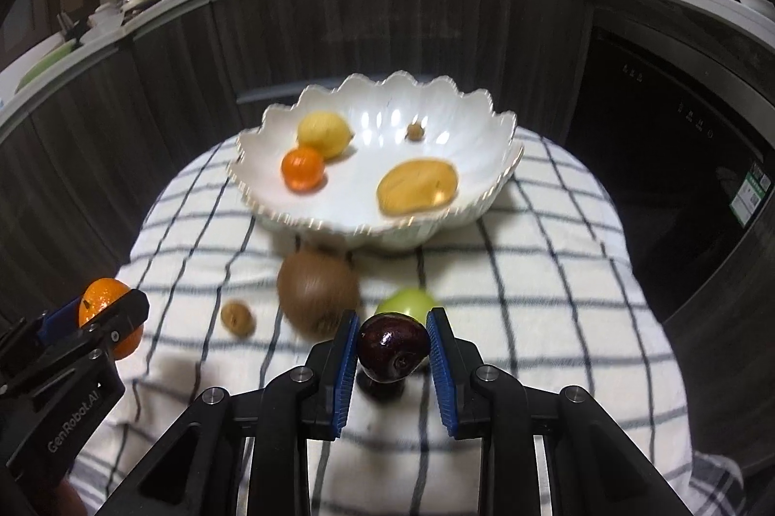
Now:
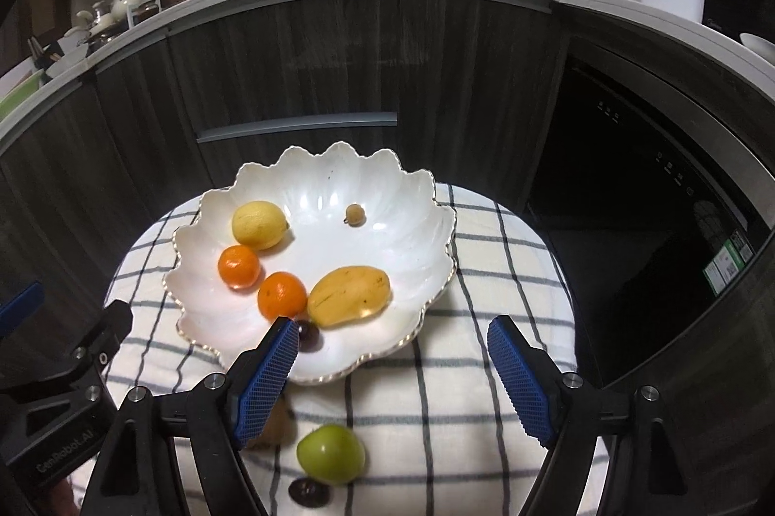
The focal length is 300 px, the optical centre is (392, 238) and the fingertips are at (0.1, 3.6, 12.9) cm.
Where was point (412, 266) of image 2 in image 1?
[475, 168]
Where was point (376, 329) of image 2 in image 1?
[446, 210]
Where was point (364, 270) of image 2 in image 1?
[434, 161]
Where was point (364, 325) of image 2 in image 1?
[434, 210]
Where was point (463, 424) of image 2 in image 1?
[540, 305]
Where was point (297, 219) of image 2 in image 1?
[359, 135]
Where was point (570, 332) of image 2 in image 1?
[621, 237]
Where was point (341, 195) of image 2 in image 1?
[401, 116]
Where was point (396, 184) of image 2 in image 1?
[454, 105]
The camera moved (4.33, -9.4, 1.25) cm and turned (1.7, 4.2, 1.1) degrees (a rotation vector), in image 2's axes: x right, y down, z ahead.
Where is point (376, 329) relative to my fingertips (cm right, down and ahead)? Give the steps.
Same point in image 1: (446, 210)
Lens distortion: small
Corrected for the turn = (446, 210) rotated by (-1.7, -4.2, -1.1) degrees = (423, 218)
Parallax in y = 218 - 329 = -111 px
Pixels from centre = 218 - 238 = -20 px
Depth = (focal length * move down - pixels from centre * move ahead) / parallax = (300 * (-9.4) - (-20) * 1.25) / (-111) = (-2820 - (-25)) / (-111) = -2795 / (-111) = 25.2 cm
Right of the camera ≈ -1.4 cm
Down from the camera ≈ 7.9 cm
From the fingertips = (right, down, depth) - fingertips = (-1.4, 7.9, 25.2) - (0.1, 3.6, 12.9) = (-1.5, 4.3, 12.3) cm
If I closed now, would that point be between the fingertips? no
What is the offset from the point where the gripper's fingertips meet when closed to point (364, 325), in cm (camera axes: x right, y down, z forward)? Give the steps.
Same point in image 1: (434, 210)
Lens distortion: small
Corrected for the turn = (434, 210) rotated by (-1.7, -4.2, -1.1) degrees = (411, 219)
Parallax in y = 219 - 325 = -106 px
Pixels from centre = 219 - 238 = -19 px
Depth = (focal length * move down - pixels from centre * move ahead) / parallax = (300 * (-9.4) - (-19) * 1.25) / (-106) = (-2820 - (-23.75)) / (-106) = -2796.25 / (-106) = 26.4 cm
Right of the camera ≈ -2.6 cm
Down from the camera ≈ 7.9 cm
From the fingertips = (right, down, depth) - fingertips = (-2.6, 7.9, 26.4) - (0.1, 3.6, 12.9) = (-2.7, 4.3, 13.5) cm
If I closed now, would that point be between the fingertips? no
